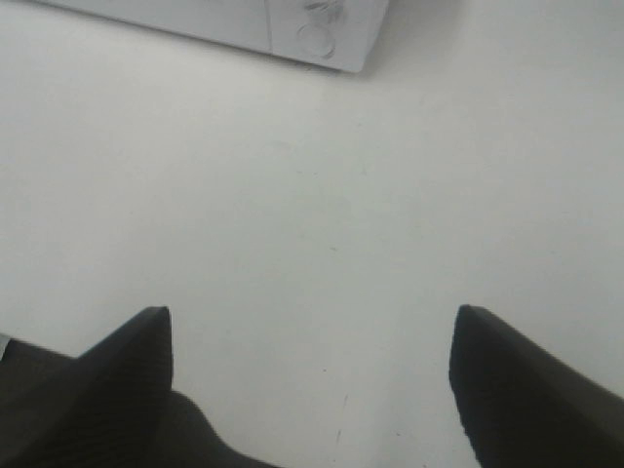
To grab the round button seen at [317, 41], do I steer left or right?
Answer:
right
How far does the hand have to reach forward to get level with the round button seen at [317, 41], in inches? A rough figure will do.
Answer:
around 15 inches
